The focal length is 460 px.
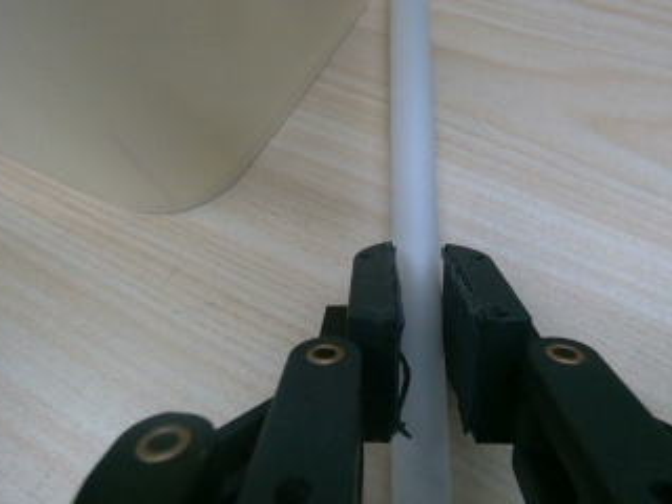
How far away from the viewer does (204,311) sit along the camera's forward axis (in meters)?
0.12

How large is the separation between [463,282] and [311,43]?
3.59 inches

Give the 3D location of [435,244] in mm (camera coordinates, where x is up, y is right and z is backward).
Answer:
(2, 21, -96)

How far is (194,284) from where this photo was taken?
0.12 meters

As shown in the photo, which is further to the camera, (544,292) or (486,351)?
(544,292)

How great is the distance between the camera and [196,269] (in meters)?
0.12

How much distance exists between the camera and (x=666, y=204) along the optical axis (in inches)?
4.55

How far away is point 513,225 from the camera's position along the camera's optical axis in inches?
4.67

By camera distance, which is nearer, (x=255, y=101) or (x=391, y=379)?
(x=391, y=379)

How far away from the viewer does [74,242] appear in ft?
0.44

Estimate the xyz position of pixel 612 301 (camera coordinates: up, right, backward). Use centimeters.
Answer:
(-1.2, 6.8, -10.7)

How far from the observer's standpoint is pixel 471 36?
148 mm

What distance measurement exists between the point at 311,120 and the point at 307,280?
0.05m

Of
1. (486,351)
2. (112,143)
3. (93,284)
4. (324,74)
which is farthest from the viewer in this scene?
(324,74)

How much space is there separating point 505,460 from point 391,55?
120 millimetres

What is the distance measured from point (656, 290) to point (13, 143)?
16.7 cm

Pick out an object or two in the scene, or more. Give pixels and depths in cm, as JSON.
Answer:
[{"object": "white rod", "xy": [412, 158], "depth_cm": 12.2}]

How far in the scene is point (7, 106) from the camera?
0.10m
